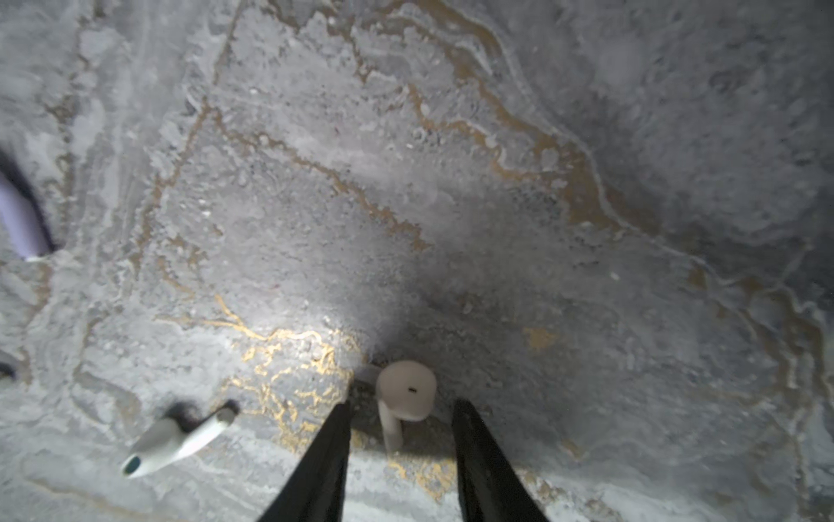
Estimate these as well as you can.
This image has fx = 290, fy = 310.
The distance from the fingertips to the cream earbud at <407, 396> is 0.01 m.
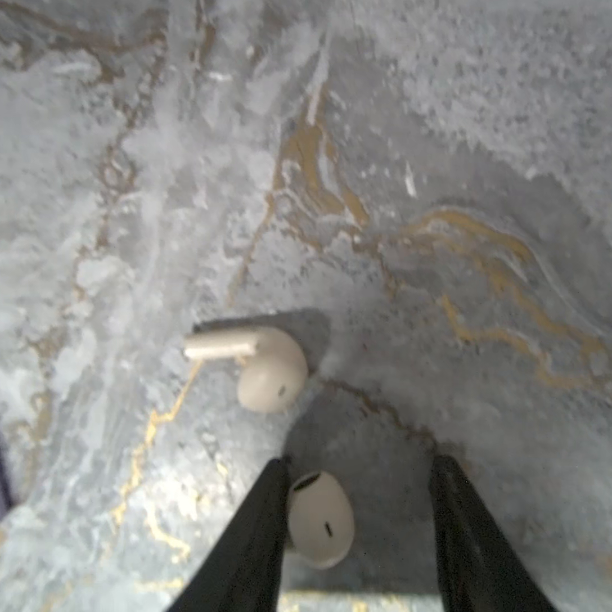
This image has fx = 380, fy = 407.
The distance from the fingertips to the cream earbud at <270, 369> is 0.04 m.
